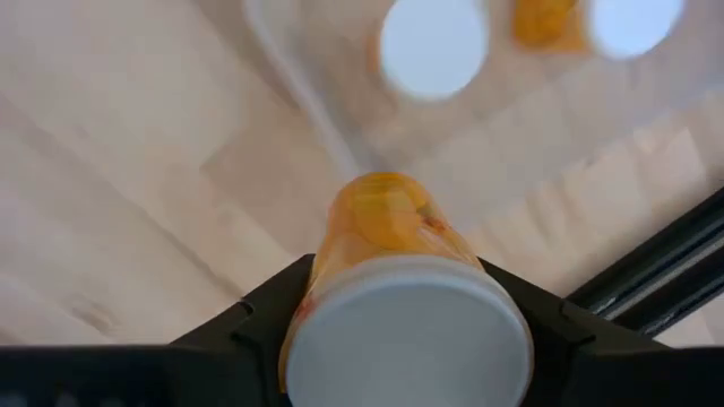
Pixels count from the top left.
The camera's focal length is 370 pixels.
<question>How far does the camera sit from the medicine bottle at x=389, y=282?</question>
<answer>6.0 cm</answer>
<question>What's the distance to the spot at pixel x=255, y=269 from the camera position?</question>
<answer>25.3 cm</answer>
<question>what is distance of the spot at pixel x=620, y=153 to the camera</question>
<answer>25.7 cm</answer>
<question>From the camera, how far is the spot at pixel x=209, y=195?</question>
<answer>23.2 cm</answer>
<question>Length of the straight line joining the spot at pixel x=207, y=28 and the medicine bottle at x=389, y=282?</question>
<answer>19.8 cm</answer>
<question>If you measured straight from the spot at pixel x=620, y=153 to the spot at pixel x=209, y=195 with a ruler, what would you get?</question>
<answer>28.2 cm</answer>
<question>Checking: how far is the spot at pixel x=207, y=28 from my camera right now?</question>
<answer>20.0 cm</answer>
